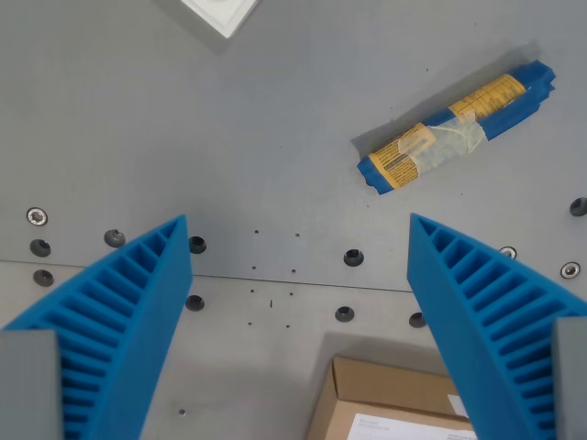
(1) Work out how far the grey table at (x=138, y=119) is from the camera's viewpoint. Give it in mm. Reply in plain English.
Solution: Estimated at 436mm.
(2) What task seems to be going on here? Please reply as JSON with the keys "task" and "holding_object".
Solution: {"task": "possibly getting ready to pick up an item from the surface", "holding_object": false}
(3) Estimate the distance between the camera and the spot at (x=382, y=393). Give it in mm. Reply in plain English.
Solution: Somewhere near 499mm.
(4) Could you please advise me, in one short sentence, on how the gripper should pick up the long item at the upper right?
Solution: Please line the fingers up across its narrow width and close them gently around the middle, so that the wrapping isn't torn.
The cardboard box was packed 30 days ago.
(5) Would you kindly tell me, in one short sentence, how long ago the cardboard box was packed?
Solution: The cardboard box was packed 30 days ago.
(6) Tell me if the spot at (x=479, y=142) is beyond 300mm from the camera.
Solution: Yes.
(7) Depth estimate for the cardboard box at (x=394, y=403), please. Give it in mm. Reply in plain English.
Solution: About 490mm from the camera.
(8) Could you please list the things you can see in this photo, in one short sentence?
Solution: I can see a blue and yellow wrapped packet, a cardboard box, part of a white object and two blue gripper fingers over a grey surface with holes.
